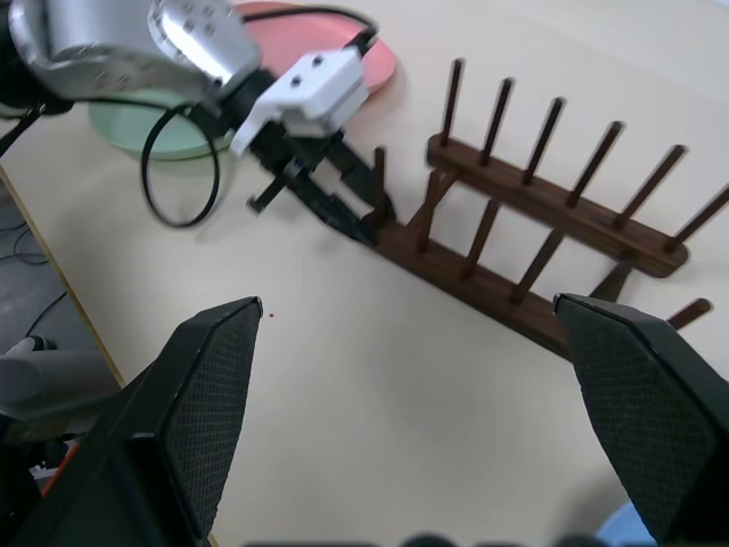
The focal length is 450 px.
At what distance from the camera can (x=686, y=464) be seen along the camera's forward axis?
64 millimetres

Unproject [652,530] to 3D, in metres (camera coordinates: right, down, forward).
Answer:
(0.047, 0.041, 0.072)

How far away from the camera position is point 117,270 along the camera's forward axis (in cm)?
34.1

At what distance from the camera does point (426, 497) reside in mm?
247

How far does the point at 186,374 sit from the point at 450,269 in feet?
0.866

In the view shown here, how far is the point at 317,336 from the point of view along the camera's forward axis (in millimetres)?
303

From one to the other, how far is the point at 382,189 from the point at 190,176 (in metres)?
0.182

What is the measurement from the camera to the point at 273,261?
0.338m

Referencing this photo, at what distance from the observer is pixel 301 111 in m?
0.236

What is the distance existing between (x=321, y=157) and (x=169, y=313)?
0.155m

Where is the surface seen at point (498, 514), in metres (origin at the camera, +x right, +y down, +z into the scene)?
(0.076, 0.130, 0.242)

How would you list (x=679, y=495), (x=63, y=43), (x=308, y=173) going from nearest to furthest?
(x=679, y=495) < (x=63, y=43) < (x=308, y=173)

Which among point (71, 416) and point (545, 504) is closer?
point (545, 504)

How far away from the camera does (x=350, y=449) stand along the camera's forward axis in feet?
0.860

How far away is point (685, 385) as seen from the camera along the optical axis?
6.5 centimetres

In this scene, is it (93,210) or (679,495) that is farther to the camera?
(93,210)

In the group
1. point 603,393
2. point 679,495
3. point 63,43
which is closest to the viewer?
point 679,495

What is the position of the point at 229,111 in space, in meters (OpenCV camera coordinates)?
(-0.080, -0.102, 0.279)

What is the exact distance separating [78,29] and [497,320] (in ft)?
0.966

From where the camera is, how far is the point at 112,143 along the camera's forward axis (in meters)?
0.390

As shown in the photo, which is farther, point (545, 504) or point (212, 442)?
point (545, 504)

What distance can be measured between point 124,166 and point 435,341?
310 mm
